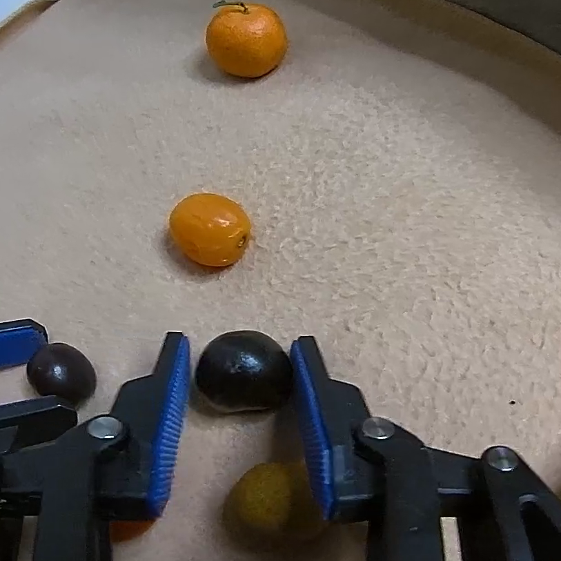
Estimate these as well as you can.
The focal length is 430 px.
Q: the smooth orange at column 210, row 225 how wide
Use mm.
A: about 27 millimeters
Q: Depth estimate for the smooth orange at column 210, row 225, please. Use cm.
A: about 13.6 centimeters
